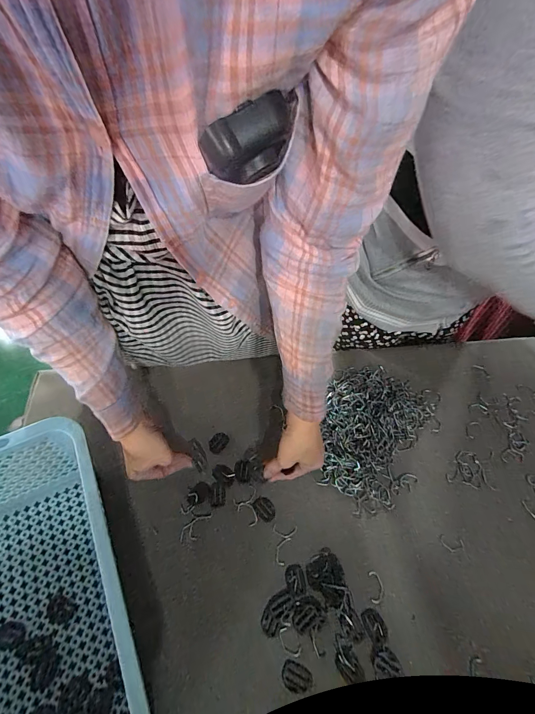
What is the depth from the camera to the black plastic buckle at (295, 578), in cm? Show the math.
Opposite edges: (291, 564), (297, 598)
Real span parallel to the image plane ≈ 4.5 cm
Span in pixels = √((297 − 291)² + (598 − 564)²) = 35 px
Focal length ≈ 330 px
Depth = focal length × real span ÷ span in pixels = 330 × 4.5 ÷ 35 = 42.4 cm
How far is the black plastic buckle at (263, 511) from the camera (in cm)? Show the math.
Opposite edges: (258, 497), (270, 522)
Real span parallel to the image plane ≈ 4.1 cm
Span in pixels = √((270 − 258)² + (522 − 497)²) = 28 px
Depth = focal length × real span ÷ span in pixels = 330 × 4.1 ÷ 28 = 48.3 cm
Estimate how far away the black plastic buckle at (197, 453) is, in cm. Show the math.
Opposite edges: (193, 438), (203, 472)
Real span parallel to the image plane ≈ 5.6 cm
Span in pixels = √((203 − 193)² + (472 − 438)²) = 35 px
Depth = focal length × real span ÷ span in pixels = 330 × 5.6 ÷ 35 = 52.8 cm
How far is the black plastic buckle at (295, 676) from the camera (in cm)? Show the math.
Opposite edges: (295, 660), (295, 694)
Real span parallel to the image plane ≈ 3.9 cm
Span in pixels = 694 − 660 = 34 px
Depth = focal length × real span ÷ span in pixels = 330 × 3.9 ÷ 34 = 37.9 cm
